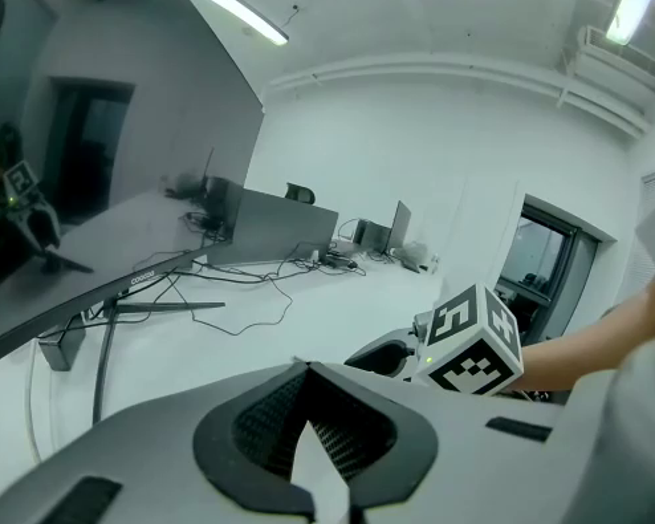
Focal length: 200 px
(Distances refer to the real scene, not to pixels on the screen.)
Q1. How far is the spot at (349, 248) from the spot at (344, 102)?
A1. About 2.56 m

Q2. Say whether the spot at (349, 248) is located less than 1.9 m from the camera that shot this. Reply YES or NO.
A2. YES

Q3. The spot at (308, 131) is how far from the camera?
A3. About 2.80 m

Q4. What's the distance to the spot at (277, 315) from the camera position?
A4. About 0.44 m

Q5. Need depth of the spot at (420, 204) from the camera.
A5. About 2.08 m

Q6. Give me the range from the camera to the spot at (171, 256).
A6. About 0.27 m

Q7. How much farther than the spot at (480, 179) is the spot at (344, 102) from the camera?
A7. About 0.71 m

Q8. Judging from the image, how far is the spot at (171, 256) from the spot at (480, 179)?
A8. About 2.48 m

